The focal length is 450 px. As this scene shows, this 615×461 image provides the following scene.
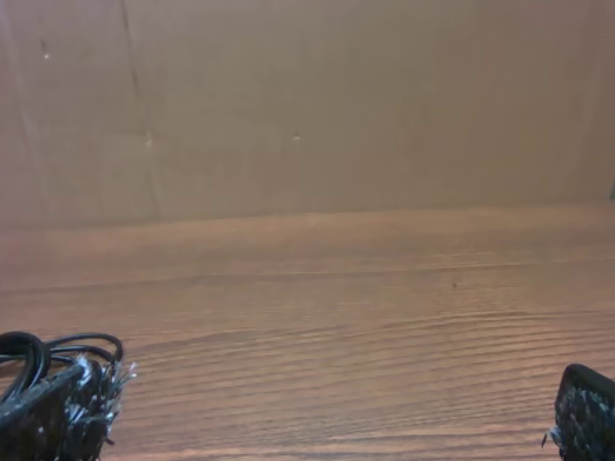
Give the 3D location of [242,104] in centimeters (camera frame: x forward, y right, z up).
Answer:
(58.1, -8.2, 16.3)

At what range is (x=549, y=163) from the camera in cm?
62.7

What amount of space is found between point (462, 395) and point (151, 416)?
8.91 inches

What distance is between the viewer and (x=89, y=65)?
0.558 meters

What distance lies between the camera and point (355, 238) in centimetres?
56.6

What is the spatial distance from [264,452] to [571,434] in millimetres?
248

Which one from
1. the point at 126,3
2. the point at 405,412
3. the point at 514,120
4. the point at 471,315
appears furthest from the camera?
the point at 514,120

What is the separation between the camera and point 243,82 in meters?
0.570

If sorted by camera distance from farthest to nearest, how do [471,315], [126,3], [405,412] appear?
1. [126,3]
2. [471,315]
3. [405,412]

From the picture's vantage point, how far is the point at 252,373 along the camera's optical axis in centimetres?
36.3

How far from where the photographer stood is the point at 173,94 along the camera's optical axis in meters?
0.574

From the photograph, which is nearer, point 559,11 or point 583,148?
point 559,11

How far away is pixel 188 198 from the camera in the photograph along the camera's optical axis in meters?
0.631

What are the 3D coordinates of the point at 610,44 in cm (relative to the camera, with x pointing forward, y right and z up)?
(56.3, 40.6, 24.9)

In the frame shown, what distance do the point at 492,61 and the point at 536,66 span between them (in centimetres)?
6.3

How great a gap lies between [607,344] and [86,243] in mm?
584

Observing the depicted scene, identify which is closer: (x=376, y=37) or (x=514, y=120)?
(x=376, y=37)

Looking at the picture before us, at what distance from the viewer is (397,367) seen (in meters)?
0.357

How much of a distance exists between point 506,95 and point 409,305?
34.5cm

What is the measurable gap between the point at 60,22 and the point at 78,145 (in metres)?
0.146

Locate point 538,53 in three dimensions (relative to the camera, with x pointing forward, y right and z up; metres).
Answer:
(0.565, 0.306, 0.235)

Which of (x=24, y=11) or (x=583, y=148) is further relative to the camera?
(x=583, y=148)

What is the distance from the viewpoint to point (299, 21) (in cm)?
54.2
